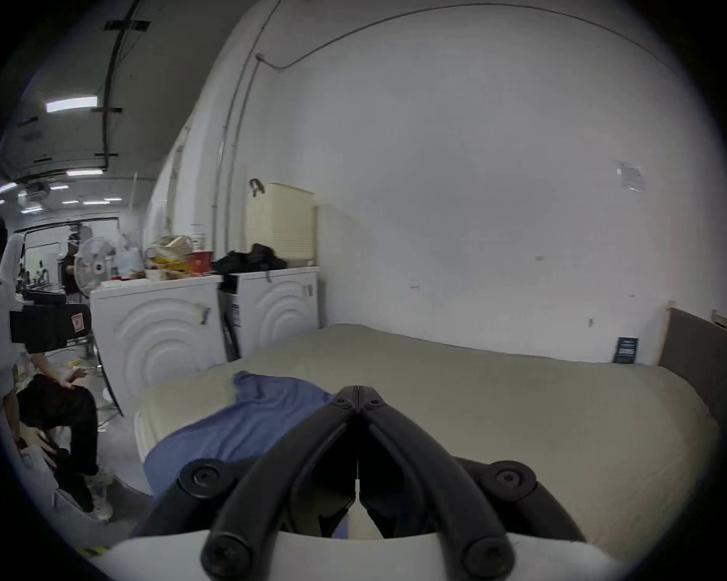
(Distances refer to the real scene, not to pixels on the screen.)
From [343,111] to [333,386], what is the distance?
5.694ft

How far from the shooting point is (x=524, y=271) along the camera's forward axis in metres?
0.88

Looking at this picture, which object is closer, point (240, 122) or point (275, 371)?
point (275, 371)

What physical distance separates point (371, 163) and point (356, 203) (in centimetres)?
27.2

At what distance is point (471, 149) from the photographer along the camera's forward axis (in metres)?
0.92

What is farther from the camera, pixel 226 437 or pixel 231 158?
pixel 231 158

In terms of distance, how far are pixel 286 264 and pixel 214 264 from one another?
0.41m

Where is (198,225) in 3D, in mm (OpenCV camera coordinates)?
(-1288, -513, 1357)

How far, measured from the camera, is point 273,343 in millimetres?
1084

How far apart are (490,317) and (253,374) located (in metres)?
1.08

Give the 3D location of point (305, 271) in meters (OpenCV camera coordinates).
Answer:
(-0.341, -0.110, 1.273)

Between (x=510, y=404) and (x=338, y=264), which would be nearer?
(x=510, y=404)

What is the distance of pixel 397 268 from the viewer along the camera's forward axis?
1225mm

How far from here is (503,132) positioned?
0.80 metres

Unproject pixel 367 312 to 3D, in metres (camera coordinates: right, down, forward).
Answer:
(0.025, 0.137, 1.358)

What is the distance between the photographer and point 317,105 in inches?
54.24

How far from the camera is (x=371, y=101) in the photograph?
3.762 feet

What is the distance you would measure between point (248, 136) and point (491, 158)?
2006 millimetres

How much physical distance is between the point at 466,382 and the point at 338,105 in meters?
1.91

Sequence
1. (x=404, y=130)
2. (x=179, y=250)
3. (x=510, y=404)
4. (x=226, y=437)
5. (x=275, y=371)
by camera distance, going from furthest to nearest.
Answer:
1. (x=404, y=130)
2. (x=179, y=250)
3. (x=275, y=371)
4. (x=510, y=404)
5. (x=226, y=437)

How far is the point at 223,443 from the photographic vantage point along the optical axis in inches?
13.98

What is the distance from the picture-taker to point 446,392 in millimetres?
622

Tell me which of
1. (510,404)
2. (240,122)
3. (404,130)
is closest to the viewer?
(510,404)
